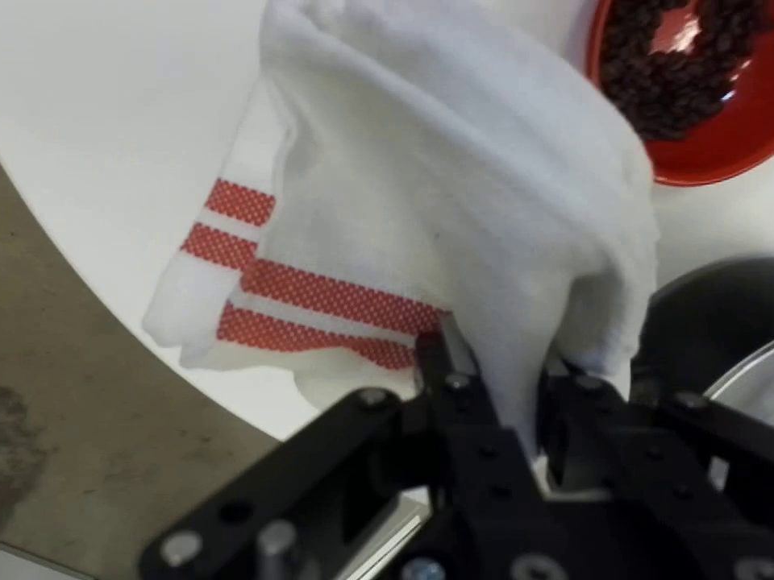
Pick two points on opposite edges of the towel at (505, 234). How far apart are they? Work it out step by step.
Actual size ~ 11.3 cm
Endpoints: (230, 154), (655, 278)
Size in the image = sqrt((655 - 230)**2 + (278 - 154)**2) = 443 px
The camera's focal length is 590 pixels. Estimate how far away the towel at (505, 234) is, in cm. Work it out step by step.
Depth = focal length * actual size / size in the image = 590 * 11.3 / 443 = 15.0 cm
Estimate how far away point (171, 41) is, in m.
0.293
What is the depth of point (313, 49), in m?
0.142
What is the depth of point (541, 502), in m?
0.088
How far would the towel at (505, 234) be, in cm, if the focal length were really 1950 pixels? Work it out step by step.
Depth = focal length * actual size / size in the image = 1950 * 11.3 / 443 = 49.7 cm
